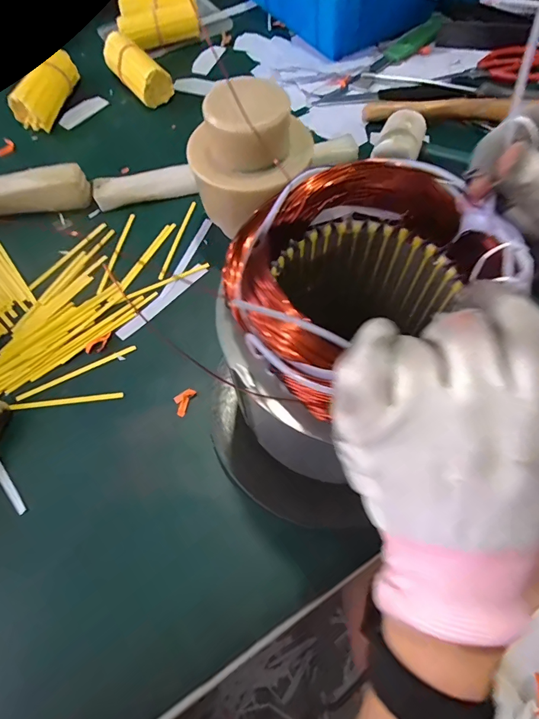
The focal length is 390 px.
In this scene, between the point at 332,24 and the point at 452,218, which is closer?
the point at 452,218

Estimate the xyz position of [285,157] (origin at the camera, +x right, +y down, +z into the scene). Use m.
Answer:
(0.013, -0.173, 0.336)

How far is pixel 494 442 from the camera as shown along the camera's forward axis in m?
0.138

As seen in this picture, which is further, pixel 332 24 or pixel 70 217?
pixel 332 24

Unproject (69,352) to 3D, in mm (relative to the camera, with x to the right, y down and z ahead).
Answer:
(-185, -7, 364)

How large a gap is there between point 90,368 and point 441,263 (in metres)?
0.299

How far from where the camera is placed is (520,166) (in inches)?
6.66

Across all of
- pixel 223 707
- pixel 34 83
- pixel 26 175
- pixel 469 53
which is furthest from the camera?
pixel 223 707

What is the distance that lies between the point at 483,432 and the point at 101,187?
44.7 centimetres

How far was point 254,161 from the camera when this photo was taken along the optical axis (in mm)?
328

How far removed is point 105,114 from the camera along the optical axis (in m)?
0.522

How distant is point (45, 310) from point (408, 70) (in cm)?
54.0

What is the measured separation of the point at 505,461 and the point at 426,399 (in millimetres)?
35

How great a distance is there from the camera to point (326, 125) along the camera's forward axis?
1.613ft

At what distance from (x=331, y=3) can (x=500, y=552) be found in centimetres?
61.1

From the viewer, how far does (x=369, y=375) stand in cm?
14.4

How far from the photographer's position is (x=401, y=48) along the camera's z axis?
1.725 feet

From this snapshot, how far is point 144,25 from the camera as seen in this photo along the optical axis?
0.537m

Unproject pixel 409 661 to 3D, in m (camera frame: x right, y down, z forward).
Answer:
(0.063, 0.135, 0.175)

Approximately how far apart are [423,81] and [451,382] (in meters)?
0.525

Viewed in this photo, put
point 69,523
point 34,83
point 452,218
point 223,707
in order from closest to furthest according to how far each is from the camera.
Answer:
1. point 452,218
2. point 69,523
3. point 34,83
4. point 223,707

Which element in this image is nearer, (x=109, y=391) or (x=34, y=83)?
(x=109, y=391)

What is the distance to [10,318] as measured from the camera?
0.384m
